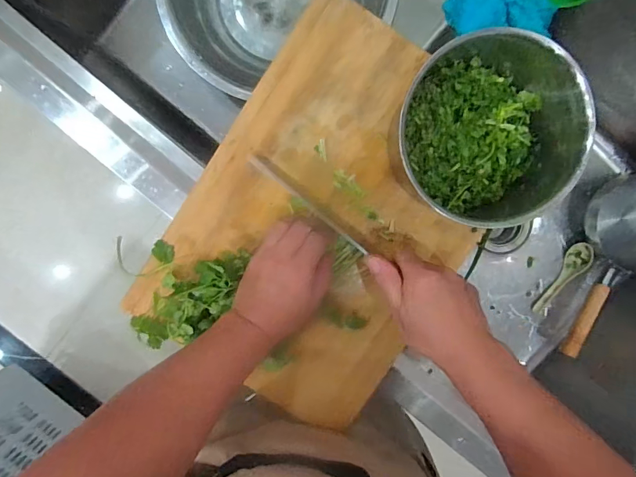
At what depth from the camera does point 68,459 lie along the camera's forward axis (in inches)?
11.12

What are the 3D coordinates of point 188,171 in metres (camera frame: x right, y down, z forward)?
(-0.165, -0.085, 0.539)

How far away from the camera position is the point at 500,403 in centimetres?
35.8

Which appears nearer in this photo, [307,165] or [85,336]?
[307,165]

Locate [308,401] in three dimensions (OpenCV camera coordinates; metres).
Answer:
(-0.012, 0.201, 0.533)

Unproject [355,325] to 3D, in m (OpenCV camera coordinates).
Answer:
(0.045, 0.105, 0.521)

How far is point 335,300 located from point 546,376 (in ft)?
1.910

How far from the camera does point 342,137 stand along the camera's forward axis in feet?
1.642

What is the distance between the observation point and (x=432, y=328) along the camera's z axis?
39.5 centimetres

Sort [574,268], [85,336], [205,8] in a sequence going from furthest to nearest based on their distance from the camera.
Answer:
[85,336] > [574,268] > [205,8]

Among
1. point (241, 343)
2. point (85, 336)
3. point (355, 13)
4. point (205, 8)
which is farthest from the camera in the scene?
point (85, 336)

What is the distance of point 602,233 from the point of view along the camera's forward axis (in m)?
0.864

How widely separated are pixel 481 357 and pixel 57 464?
32.3cm

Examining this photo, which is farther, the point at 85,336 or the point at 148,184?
the point at 85,336

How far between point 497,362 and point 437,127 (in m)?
0.245

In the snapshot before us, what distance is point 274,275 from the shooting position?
442 mm

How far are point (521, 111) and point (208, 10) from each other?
547 mm

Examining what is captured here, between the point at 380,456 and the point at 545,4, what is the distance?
1.798ft

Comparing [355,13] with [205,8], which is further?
[205,8]

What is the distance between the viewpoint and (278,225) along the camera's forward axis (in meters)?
0.466

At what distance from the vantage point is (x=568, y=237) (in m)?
0.841

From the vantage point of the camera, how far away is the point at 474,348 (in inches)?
14.65

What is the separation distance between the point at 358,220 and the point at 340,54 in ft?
0.630
